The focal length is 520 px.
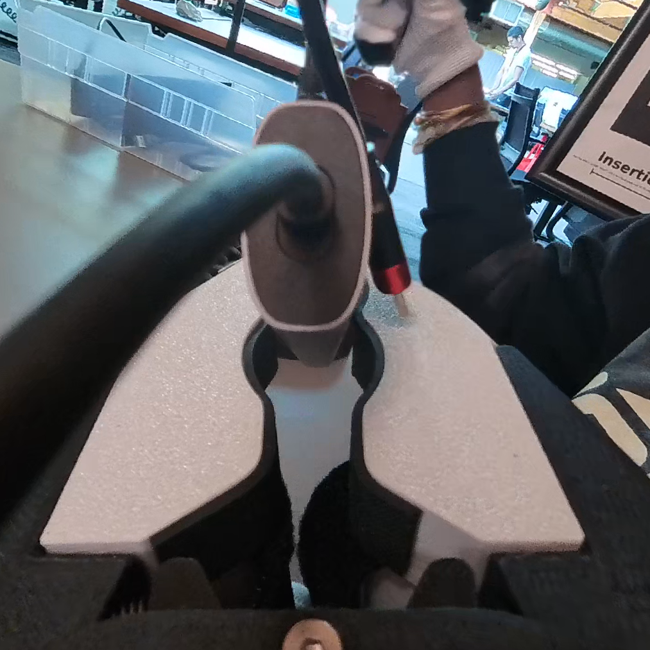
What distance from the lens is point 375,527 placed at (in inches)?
2.93

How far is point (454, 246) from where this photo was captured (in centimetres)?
45.1

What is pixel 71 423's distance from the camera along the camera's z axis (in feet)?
0.133

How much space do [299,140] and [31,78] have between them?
1.899ft

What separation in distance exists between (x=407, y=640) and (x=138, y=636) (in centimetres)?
2.6

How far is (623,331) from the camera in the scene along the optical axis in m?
0.363

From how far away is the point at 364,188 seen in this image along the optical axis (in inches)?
3.04

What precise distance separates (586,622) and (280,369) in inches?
9.85

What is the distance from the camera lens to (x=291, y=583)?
0.194 meters

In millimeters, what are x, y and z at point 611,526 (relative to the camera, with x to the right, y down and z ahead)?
(35, 25, 66)

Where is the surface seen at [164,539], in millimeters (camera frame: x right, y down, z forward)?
(-20, 26, 65)

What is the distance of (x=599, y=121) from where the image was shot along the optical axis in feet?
1.869

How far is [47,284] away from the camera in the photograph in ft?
0.956

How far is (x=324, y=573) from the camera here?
0.198m

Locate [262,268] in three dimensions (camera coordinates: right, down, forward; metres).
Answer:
(-0.010, -0.009, 0.081)
